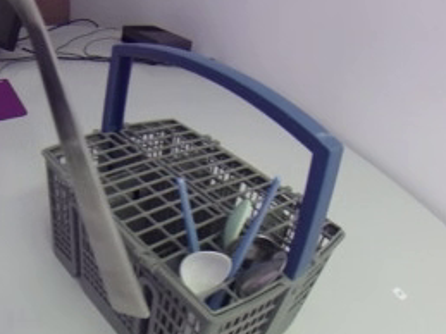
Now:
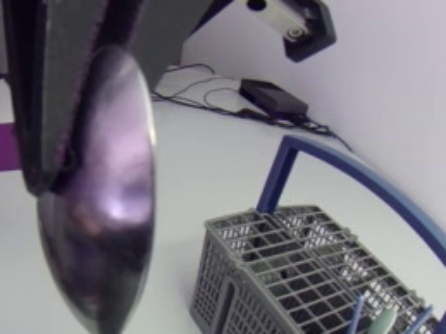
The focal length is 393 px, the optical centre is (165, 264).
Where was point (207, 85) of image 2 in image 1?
[89, 37]
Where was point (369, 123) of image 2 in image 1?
[254, 48]
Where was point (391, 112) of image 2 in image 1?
[276, 33]
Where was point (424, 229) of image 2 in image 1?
[261, 99]
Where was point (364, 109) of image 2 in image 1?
[247, 35]
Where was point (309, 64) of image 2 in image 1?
out of view
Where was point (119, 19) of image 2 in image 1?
out of view
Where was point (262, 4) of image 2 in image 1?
out of view
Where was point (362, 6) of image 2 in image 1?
out of view
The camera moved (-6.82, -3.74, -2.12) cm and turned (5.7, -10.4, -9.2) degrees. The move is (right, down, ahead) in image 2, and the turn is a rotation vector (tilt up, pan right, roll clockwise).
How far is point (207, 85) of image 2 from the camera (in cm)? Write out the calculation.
Same point in image 1: (89, 37)
Lens distortion: too large to triangulate
Depth by eye ≈ 125.1 cm
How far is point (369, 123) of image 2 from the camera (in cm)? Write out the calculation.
Same point in image 1: (254, 48)
Lens distortion: too large to triangulate
Depth by eye ≈ 85.3 cm
